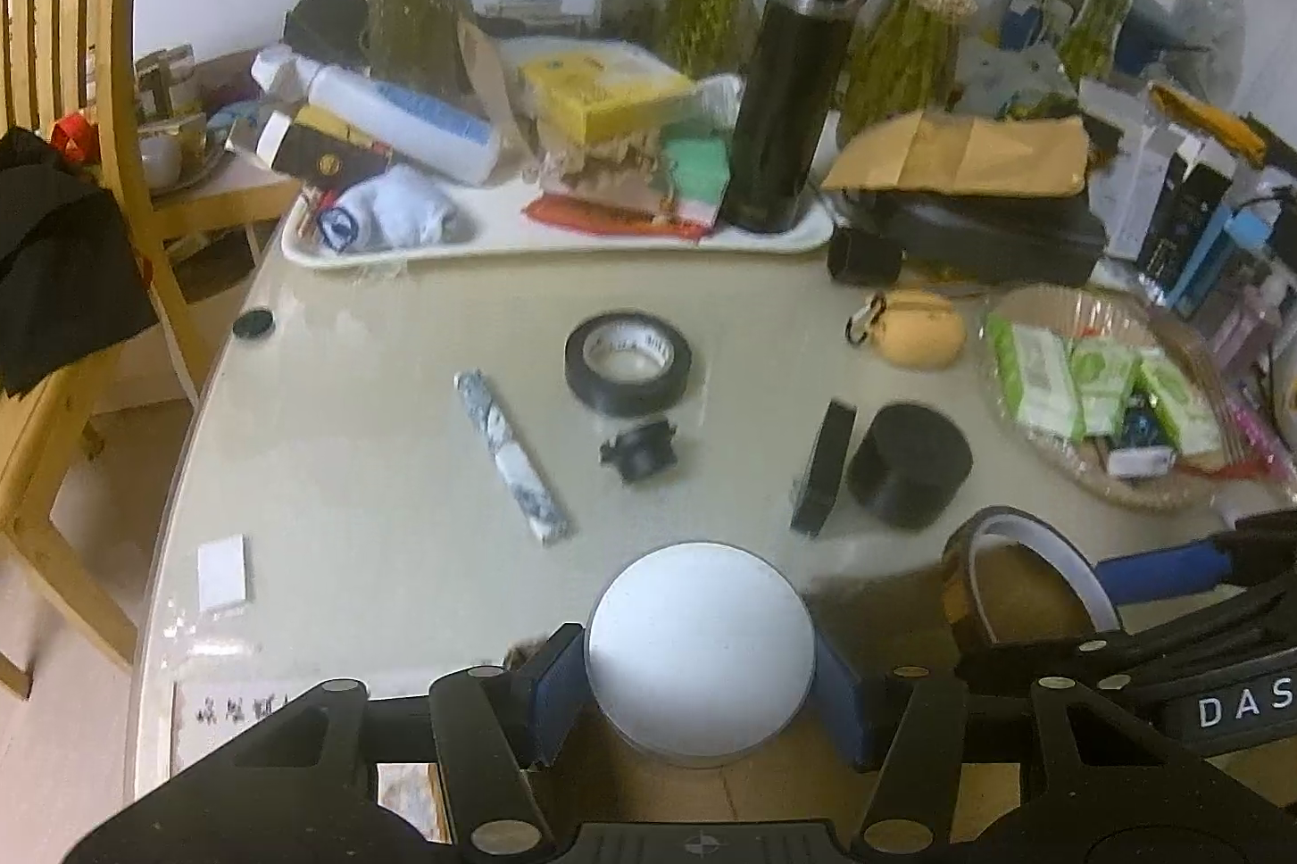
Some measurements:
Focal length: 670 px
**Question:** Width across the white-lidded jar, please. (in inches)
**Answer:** About 2.0 inches

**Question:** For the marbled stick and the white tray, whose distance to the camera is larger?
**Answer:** The white tray

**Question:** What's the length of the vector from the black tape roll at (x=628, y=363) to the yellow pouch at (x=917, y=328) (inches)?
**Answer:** About 7.2 inches

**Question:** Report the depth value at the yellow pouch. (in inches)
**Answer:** About 15.8 inches

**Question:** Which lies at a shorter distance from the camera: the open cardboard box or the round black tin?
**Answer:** The open cardboard box

